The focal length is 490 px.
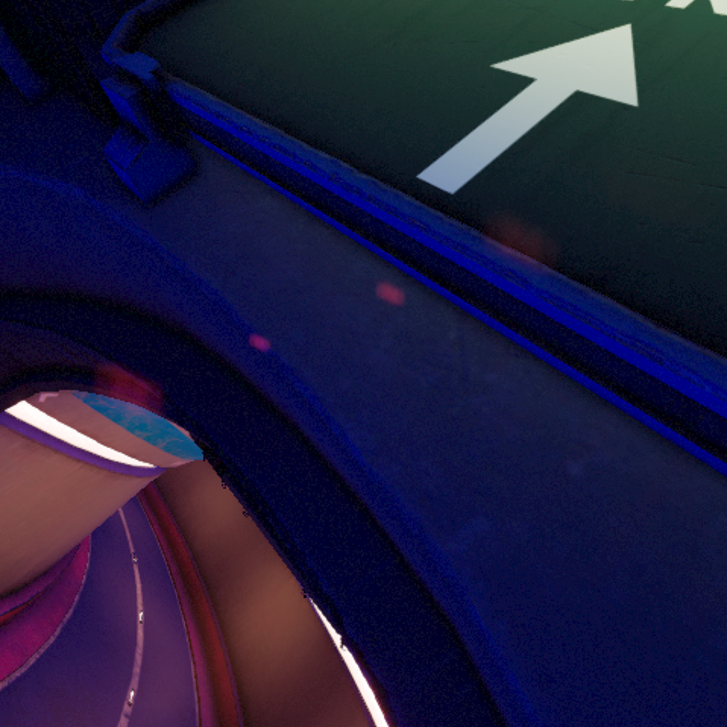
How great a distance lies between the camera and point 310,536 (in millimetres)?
4879

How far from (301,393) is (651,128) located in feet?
7.47

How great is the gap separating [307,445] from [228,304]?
256cm

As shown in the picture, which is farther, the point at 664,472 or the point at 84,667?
the point at 84,667

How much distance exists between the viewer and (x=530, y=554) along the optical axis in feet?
7.20

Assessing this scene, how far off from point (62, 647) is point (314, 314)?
25389 mm

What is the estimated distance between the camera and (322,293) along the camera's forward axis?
3079 mm

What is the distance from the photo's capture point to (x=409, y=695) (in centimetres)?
418

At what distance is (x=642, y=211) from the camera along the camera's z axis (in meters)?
2.19

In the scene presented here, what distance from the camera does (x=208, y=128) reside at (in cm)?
326

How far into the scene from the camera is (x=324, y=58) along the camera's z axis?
132 inches

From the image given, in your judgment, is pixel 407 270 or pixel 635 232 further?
pixel 407 270

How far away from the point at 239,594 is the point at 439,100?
41031mm

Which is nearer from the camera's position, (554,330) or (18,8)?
(554,330)

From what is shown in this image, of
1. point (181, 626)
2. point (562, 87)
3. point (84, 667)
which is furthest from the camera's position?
point (181, 626)

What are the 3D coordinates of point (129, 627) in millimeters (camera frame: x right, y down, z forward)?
(-13261, 14725, 27467)

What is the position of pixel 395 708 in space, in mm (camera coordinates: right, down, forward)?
(219, 2703, 4149)

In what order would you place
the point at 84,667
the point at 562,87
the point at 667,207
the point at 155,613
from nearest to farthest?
the point at 667,207 → the point at 562,87 → the point at 84,667 → the point at 155,613

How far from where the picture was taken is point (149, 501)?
47.6 metres

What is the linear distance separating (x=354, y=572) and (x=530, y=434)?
2.87 meters

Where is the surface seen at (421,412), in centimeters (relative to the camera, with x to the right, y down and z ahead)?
(28, 24, 258)

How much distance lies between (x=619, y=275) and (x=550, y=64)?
164cm

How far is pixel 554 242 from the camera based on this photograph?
2180 millimetres
